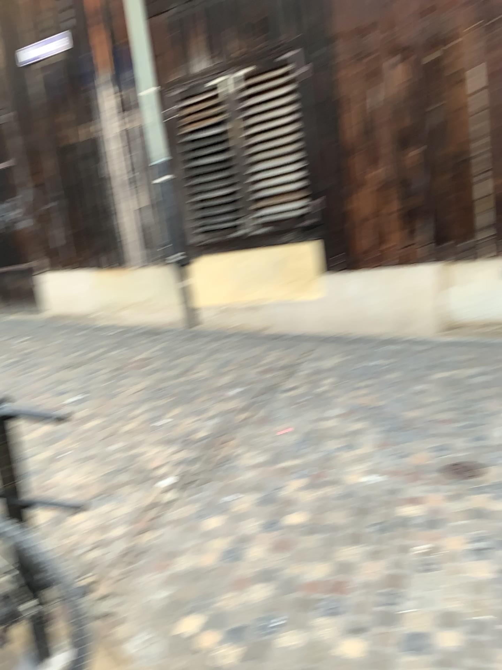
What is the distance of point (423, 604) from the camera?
2059mm

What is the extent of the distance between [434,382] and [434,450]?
117cm

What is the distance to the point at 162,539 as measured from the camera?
269 centimetres

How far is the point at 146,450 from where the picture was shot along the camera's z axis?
3.67 meters

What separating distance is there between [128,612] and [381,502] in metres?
1.29

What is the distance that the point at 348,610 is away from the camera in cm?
209

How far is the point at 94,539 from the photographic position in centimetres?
272

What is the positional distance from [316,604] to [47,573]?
1030 millimetres

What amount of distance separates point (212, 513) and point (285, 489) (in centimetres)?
42

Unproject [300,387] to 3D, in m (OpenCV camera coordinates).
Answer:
(0.40, 0.45, 4.61)

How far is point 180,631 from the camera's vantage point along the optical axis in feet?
6.92

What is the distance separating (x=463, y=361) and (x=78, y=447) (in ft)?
10.3

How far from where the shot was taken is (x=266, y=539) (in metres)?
2.60

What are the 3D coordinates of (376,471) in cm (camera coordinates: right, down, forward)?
(69, 76, 309)

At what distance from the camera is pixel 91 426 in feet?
13.4

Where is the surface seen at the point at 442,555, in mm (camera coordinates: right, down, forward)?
(787, 918, 2316)

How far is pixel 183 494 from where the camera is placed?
309cm
